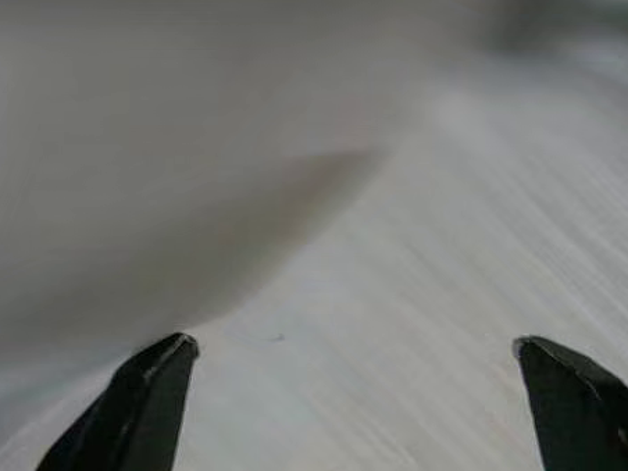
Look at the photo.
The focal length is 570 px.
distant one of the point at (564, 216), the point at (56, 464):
The point at (564, 216).
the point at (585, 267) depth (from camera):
18.2 inches.
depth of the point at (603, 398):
3.3 inches.
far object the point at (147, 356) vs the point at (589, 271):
The point at (589, 271).
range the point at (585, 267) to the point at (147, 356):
17.4 inches.
